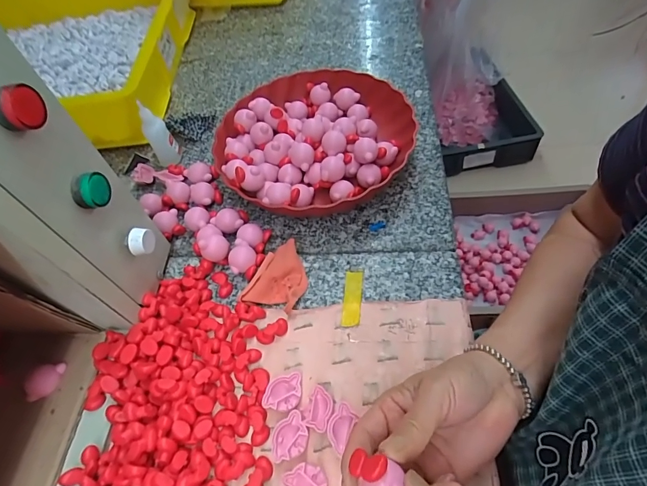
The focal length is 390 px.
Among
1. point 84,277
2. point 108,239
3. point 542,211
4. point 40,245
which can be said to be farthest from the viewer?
point 542,211

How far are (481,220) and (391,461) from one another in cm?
119.5

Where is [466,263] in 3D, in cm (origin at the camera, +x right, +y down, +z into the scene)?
(44.0, 6.4, 120.7)

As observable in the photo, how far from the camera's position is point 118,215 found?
0.359 metres

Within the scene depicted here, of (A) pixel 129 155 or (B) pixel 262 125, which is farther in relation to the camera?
(A) pixel 129 155

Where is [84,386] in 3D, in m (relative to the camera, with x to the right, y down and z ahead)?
(-0.215, 0.129, 0.354)

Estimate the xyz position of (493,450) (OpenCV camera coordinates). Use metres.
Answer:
(0.122, 0.148, 0.281)

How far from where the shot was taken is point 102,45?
73.7 cm

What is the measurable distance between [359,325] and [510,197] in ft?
3.507

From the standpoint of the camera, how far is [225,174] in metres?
0.466

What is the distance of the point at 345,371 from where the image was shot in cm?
34.6

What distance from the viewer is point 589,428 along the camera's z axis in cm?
25.8

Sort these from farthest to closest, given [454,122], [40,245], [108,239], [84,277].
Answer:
[454,122] → [108,239] → [84,277] → [40,245]

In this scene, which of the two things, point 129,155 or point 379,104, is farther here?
point 129,155

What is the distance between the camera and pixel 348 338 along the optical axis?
0.363 m

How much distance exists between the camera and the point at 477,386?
279 millimetres

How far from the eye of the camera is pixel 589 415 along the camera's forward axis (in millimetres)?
260

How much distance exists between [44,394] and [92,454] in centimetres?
8.1

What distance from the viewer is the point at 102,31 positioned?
77.3 cm

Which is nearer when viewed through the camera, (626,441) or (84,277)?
(626,441)

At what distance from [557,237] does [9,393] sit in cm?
52.4

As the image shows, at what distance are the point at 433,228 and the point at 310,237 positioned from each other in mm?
140

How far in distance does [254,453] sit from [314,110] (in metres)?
0.430
